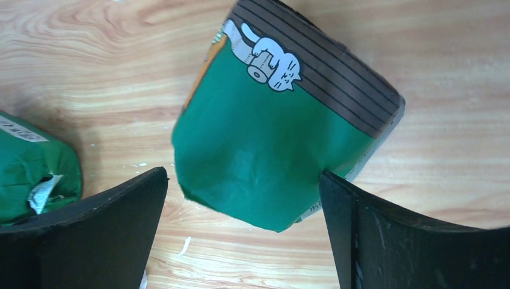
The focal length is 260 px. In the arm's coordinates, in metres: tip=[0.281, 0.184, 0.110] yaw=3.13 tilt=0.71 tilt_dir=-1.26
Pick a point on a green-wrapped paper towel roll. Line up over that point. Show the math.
Green-wrapped paper towel roll: pixel (293, 111)
Where the gripper would land: (242, 174)
Offset right in the picture ≈ 0.029 m
Offset up in the picture ≈ 0.036 m
Picture right, in the arm's axes = (cos(yaw), sin(yaw)) = (cos(3.13), sin(3.13)) = (-1.000, 0.012)
Picture up, in the arm's axes = (-sin(yaw), cos(yaw)) = (-0.012, -1.000)
Move = offset right × picture right + offset up × picture up = 0.029 × (-1.000, 0.012) + 0.036 × (-0.012, -1.000) = (-0.029, -0.036) m
Goal = tip + move = (0.281, 0.184) + (-0.029, -0.036) = (0.252, 0.148) m
Length of the move = √((-0.029)² + (-0.036)²) = 0.046 m
Lined up already (within 0.02 m)? 0.046 ≥ 0.02, so no
